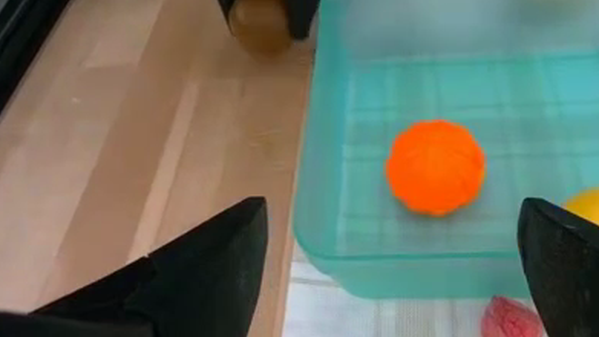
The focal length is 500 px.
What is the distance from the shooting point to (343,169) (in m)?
0.30

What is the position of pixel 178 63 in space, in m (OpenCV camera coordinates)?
(-0.093, -0.082, 0.393)

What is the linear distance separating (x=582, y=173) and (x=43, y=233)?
323 millimetres

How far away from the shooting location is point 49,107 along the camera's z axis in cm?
39.3

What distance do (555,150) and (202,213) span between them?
0.695ft

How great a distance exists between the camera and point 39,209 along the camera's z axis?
0.34m

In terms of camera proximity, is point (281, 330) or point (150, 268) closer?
point (150, 268)

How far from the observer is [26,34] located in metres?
0.43

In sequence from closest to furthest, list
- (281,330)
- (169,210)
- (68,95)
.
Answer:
(281,330)
(169,210)
(68,95)

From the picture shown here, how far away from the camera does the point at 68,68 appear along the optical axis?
41.8 centimetres

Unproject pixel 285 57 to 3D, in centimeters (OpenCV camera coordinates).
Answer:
(-1.0, -8.4, 37.1)

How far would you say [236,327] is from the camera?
8.9 centimetres

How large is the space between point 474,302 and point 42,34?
41.3 cm

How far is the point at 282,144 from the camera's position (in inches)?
12.74

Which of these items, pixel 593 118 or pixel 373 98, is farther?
pixel 373 98

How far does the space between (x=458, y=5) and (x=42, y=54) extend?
346 mm

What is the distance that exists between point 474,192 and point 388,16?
0.440 ft

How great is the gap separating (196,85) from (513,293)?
0.26 metres

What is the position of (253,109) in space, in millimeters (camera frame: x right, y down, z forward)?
(-31, -41, 348)

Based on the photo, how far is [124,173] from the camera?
340 millimetres

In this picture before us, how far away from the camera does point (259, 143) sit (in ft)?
1.08

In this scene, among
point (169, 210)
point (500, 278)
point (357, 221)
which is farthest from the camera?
point (169, 210)

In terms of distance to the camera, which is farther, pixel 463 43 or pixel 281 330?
pixel 463 43
